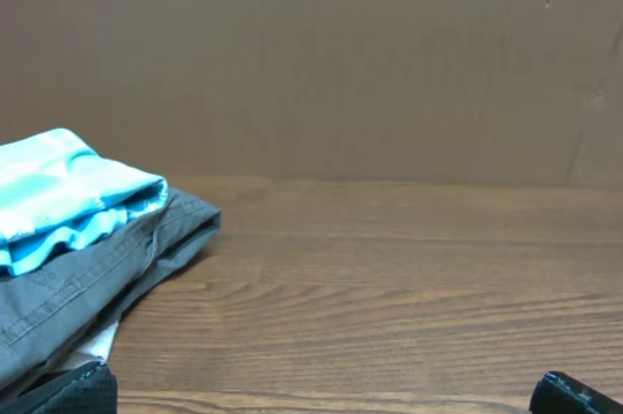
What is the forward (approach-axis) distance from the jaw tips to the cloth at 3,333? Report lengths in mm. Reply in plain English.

The gripper's remaining advance to be level with the cloth at 3,333 is 129 mm.

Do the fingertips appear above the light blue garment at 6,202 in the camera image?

No.

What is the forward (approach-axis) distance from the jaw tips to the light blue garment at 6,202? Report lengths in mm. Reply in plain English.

The gripper's remaining advance to be level with the light blue garment at 6,202 is 223 mm.

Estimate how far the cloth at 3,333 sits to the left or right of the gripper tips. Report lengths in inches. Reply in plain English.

Lining my fingers up with the cloth at 3,333 takes a sideways move of 7.4 in to the left.

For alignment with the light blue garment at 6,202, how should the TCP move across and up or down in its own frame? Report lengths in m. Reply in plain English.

To center the light blue garment at 6,202 on the tool axis, the gripper moves 0.234 m to the left and 0.047 m down.

